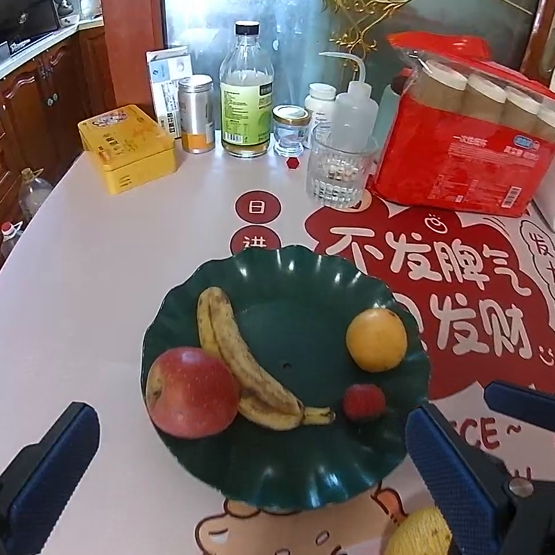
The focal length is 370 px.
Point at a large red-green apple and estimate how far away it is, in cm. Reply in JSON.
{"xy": [192, 395], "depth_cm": 22.3}
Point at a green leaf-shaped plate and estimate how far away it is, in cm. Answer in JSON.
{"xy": [295, 298], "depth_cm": 34.6}
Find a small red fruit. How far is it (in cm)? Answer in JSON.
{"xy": [364, 400], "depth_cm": 26.1}
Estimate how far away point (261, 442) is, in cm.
26.8
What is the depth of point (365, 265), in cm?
38.9
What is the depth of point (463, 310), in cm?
35.7
